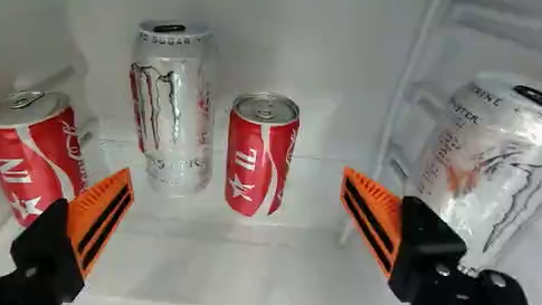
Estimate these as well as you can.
Tell me if the small red can at (262, 153) would slide into a 12cm opening without touching the sides. Answer yes or no.
Yes
What's the depth of the tall silver can at (173, 106) in this frame? Measure in cm.
20.5
Looking at this picture, how long is the small red can at (262, 153)? Measure in cm.
10.1
Give me the depth of the small red can at (262, 153). Measure in cm.
20.6
